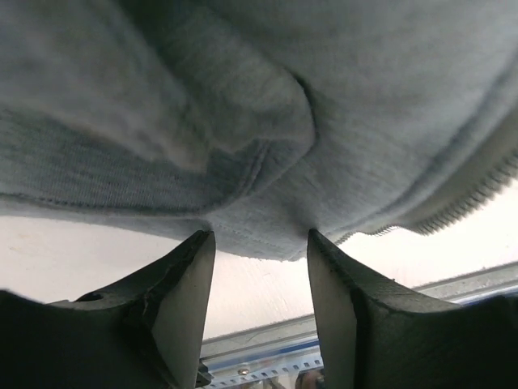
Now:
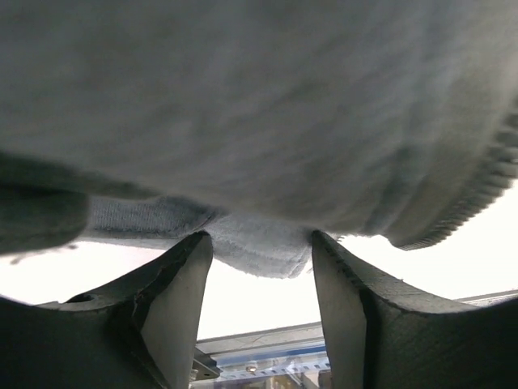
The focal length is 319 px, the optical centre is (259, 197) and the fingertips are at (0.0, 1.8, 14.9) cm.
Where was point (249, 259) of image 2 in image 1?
[254, 246]
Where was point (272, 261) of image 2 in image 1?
[275, 248]
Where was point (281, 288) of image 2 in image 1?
[282, 277]
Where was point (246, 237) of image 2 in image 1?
[253, 226]
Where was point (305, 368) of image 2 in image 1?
[295, 367]
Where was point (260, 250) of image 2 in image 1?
[265, 238]
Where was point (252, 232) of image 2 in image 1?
[259, 223]
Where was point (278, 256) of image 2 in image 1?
[281, 244]
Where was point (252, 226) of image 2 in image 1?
[260, 217]
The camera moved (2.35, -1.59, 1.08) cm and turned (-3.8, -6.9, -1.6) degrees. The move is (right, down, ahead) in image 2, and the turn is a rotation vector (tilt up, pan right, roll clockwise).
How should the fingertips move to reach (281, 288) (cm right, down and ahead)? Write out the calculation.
Match in image 1: (282, 277)
Lens distortion: small
Without the rotation = (282, 277) rotated by (3.8, 6.9, 1.6) degrees = (319, 257)
Disparity in x = 319 − 281 = 38 px
Pixels from centre = 319 − 259 = 60 px
Depth = (focal length × move right − pixels from centre × move ahead) / disparity = (319 × 2.35 − 60 × 1.08) / 38 = (749.65 − 64.8) / 38 = 684.85 / 38 = 18.0 cm
Right of the camera = (x − centre x) × depth / focal length = (281 − 259) × 18.0 / 319 = 1.2 cm
Down from the camera = (y − centre y) × depth / focal length = (288 − 197) × 18.0 / 319 = 5.1 cm
From the fingertips = (right, down, depth) − fingertips = (1.2, 5.1, 18.0) − (0.0, 1.8, 14.9) = (1.2, 3.3, 3.1) cm
Between the fingers? no
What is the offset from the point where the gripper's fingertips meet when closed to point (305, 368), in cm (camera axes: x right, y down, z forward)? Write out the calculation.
Match in image 1: (295, 367)
Lens distortion: small
Without the rotation = (295, 367) rotated by (3.8, 6.9, 1.6) degrees = (328, 345)
Disparity in x = 328 − 305 = 23 px
Pixels from centre = 328 − 259 = 69 px
Depth = (focal length × move right − pixels from centre × move ahead) / disparity = (319 × 2.35 − 69 × 1.08) / 23 = (749.65 − 74.52) / 23 = 675.13 / 23 = 29.4 cm
Right of the camera ≈ 4.3 cm
Down from the camera ≈ 15.9 cm
From the fingertips = (right, down, depth) − fingertips = (4.3, 15.9, 29.4) − (0.0, 1.8, 14.9) = (4.3, 14.1, 14.5) cm
Between the fingers? no
